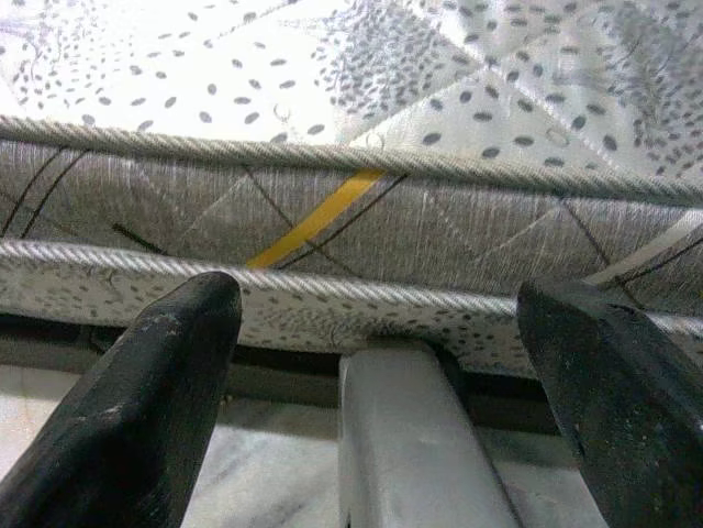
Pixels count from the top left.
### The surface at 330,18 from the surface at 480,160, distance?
11.9 centimetres

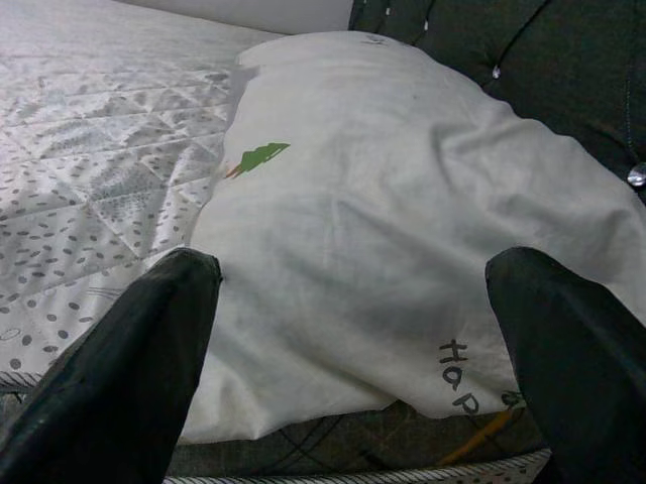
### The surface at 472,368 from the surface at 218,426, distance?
16.6 centimetres

